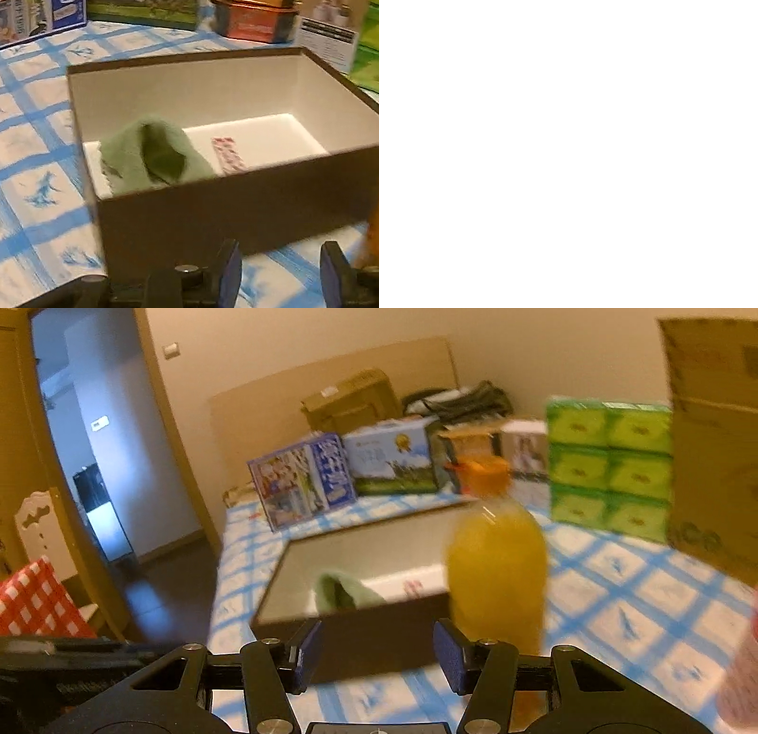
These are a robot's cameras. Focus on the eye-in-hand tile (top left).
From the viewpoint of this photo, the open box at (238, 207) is 377 millimetres away.
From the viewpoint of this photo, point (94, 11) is 966 millimetres away.
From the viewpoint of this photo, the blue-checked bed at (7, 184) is 502 millimetres away.
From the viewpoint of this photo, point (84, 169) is 370 millimetres away.
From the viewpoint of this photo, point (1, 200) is 481 millimetres away.
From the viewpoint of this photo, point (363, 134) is 507 millimetres away.
